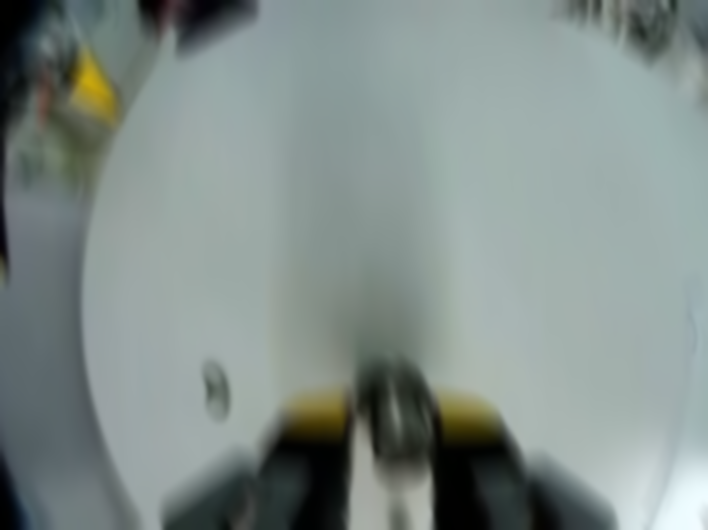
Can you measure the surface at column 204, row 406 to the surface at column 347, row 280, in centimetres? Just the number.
12.1
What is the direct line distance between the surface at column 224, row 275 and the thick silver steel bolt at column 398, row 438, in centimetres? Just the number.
13.0
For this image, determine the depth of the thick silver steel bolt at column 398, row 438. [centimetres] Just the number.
7.1
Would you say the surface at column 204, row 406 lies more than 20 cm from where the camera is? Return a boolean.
False
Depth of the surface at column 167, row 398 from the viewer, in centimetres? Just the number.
14.5
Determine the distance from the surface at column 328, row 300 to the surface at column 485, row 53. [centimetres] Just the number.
23.6
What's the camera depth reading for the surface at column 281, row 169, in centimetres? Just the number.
16.2
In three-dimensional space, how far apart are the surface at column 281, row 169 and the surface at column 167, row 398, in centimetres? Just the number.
17.0
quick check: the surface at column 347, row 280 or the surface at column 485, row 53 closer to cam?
surface at column 347, row 280
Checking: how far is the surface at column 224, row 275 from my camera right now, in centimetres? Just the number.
15.4
